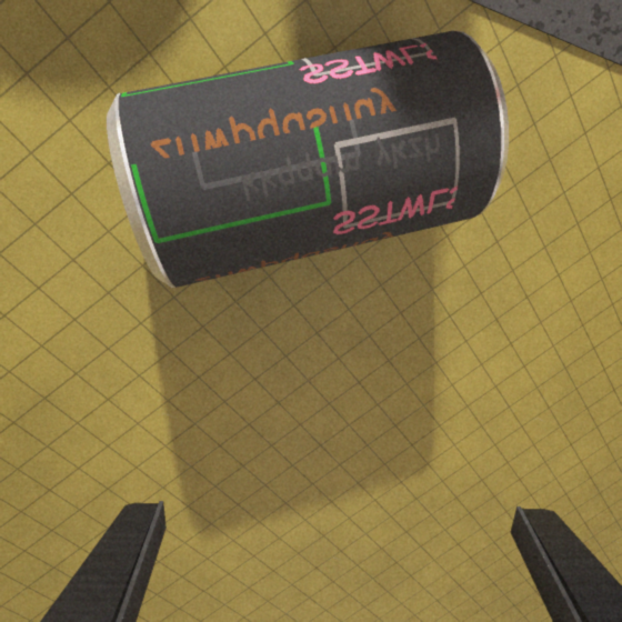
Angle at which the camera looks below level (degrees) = 63
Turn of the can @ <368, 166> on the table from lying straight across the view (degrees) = 10
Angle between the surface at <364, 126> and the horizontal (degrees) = 21
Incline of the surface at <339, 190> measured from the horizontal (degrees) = 9
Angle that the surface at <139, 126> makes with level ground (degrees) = 46
